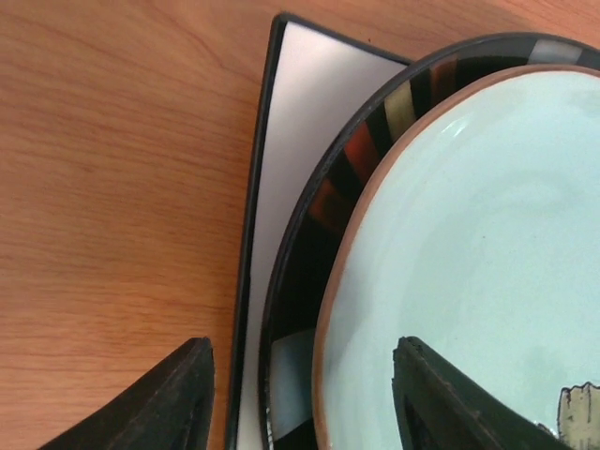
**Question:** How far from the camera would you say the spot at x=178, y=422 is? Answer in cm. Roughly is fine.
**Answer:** 8 cm

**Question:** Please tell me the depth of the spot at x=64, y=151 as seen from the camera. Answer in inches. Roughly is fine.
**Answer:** 4 in

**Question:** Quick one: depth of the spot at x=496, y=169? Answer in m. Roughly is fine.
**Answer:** 0.12 m

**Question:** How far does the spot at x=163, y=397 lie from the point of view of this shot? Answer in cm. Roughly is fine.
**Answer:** 7 cm

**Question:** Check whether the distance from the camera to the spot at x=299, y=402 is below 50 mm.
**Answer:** no

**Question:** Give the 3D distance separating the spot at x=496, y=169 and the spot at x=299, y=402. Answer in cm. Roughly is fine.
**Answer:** 10 cm

